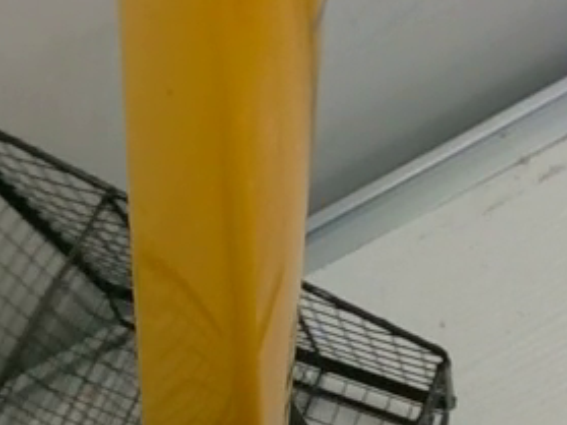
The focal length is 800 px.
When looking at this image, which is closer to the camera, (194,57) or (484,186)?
(194,57)

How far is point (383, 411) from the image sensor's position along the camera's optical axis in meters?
0.46

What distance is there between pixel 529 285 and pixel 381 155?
14.7 cm

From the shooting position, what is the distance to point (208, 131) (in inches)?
2.77

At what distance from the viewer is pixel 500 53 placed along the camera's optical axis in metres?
0.55

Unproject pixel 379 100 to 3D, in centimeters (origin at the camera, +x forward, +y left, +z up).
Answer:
(52.9, -6.1, 7.1)

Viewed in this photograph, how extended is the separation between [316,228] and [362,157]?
61 mm

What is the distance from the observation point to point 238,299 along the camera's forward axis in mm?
73

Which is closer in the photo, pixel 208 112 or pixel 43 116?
pixel 208 112

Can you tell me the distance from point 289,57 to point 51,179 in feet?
1.13

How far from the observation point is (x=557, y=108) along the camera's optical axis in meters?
0.55

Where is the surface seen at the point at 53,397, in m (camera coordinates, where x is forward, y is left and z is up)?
(0.509, 0.152, -0.122)

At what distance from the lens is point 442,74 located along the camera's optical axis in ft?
1.76

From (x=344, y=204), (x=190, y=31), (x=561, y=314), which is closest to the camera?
(x=190, y=31)

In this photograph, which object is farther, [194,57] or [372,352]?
[372,352]

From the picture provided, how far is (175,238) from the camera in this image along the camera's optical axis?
0.07 meters

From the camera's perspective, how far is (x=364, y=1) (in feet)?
1.52

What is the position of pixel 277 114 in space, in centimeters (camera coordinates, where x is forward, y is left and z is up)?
(7.4, 0.1, 0.9)

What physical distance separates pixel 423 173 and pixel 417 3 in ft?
0.39

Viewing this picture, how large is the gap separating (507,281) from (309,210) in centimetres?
15.6

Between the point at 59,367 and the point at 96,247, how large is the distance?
0.351 feet

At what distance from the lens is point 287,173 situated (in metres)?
0.08

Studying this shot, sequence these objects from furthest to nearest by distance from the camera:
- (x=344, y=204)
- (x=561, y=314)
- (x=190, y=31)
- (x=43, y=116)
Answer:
1. (x=344, y=204)
2. (x=561, y=314)
3. (x=43, y=116)
4. (x=190, y=31)
